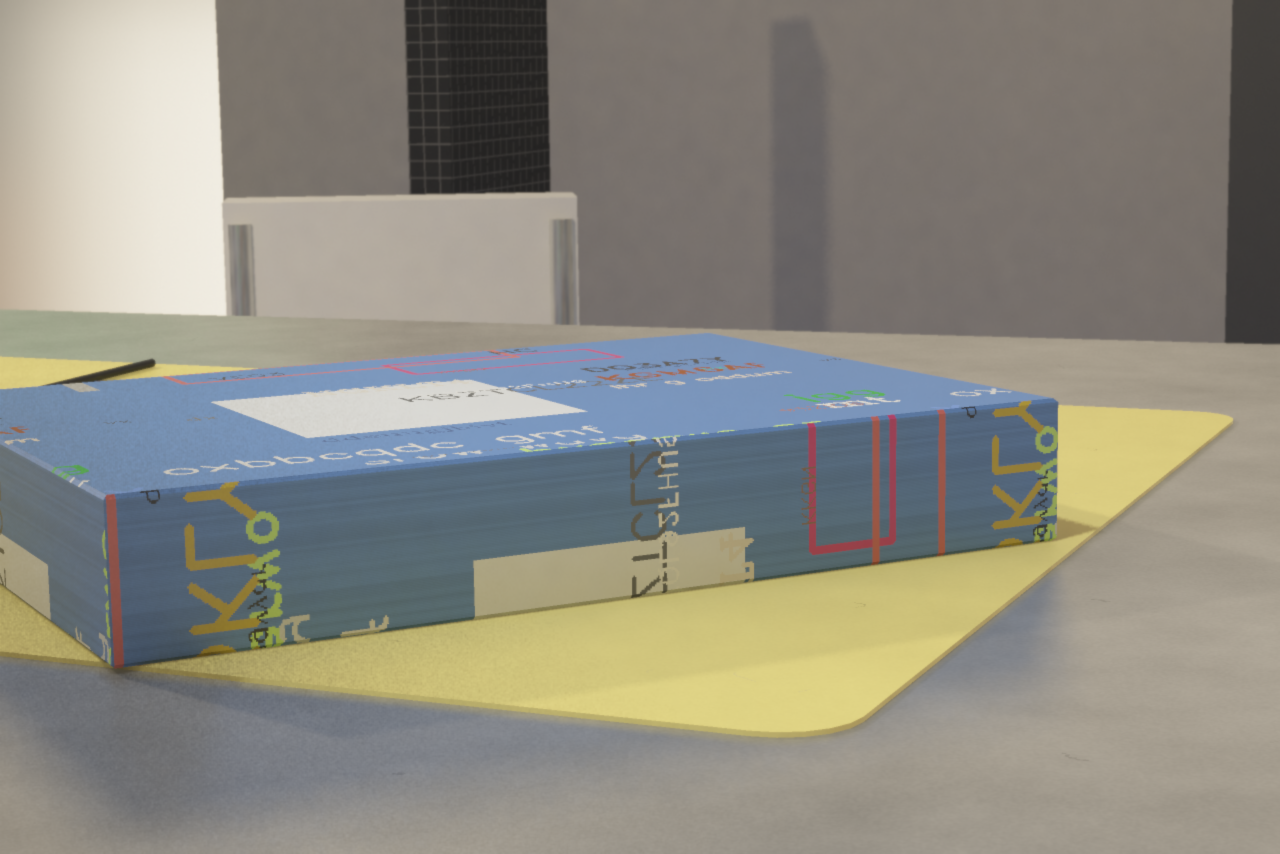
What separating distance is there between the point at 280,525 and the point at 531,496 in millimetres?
52

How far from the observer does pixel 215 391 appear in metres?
0.562

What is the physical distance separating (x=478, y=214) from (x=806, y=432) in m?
2.396

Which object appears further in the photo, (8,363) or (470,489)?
(8,363)

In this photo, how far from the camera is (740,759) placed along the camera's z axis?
0.379 meters

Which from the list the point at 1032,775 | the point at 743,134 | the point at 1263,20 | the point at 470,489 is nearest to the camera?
the point at 1032,775

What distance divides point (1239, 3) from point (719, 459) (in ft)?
11.445

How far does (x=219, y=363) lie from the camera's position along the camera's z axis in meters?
0.874

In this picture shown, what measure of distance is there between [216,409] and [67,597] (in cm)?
8.4

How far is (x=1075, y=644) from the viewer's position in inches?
17.64

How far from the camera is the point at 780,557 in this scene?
19.76 inches

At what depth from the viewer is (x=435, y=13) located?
11.510 ft

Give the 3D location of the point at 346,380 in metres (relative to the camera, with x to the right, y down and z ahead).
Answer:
(-0.070, -0.011, 0.578)

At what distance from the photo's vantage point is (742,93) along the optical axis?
16.603 feet

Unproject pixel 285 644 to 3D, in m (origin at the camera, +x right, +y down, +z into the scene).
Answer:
(-0.066, 0.041, 0.452)

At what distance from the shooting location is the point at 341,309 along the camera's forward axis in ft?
9.470

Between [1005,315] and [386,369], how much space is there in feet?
13.617

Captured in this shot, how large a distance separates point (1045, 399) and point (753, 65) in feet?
14.973

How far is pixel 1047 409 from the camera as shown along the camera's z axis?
0.530 m

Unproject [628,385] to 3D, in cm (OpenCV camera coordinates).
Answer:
(-0.3, -1.0, 56.2)

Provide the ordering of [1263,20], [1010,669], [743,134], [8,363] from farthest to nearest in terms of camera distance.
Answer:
[743,134]
[1263,20]
[8,363]
[1010,669]

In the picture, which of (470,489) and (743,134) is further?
(743,134)
